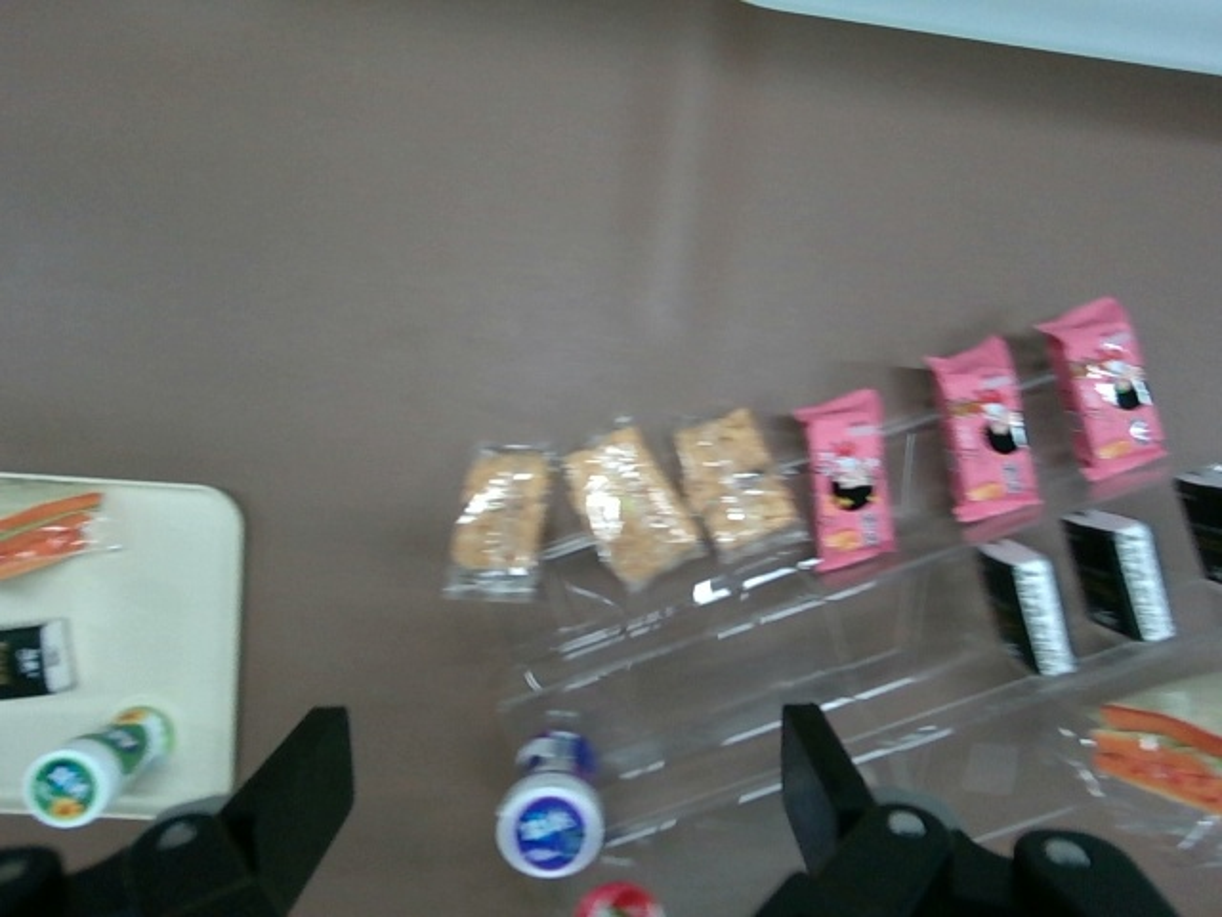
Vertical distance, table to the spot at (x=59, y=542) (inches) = 1.0
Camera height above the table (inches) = 22.7
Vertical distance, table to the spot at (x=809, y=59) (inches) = 0.0
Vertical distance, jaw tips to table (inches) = 16.7
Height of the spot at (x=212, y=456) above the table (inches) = 0.0
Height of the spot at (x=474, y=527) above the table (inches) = 1.4
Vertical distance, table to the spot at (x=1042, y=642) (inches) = 5.5
